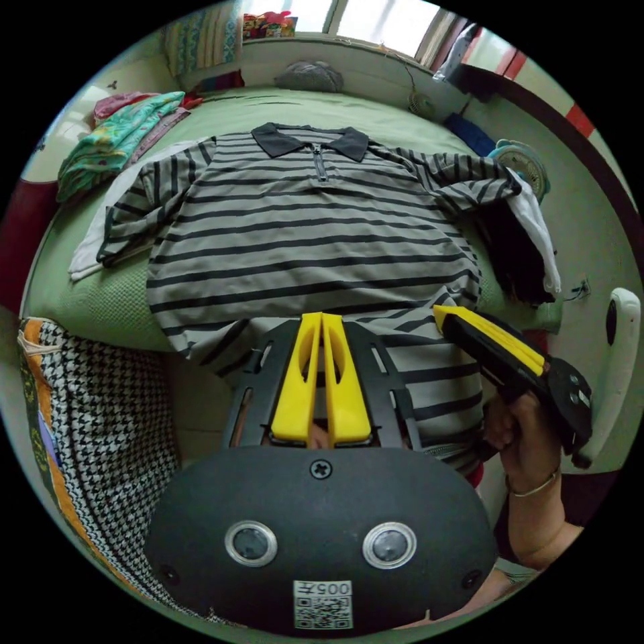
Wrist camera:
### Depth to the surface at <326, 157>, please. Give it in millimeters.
320 millimeters

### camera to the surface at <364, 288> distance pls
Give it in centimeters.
26.5 centimeters

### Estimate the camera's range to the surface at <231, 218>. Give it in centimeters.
25.9 centimeters

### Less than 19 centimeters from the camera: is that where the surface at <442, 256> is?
No

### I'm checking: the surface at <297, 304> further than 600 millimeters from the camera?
No

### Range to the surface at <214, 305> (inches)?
9.5 inches

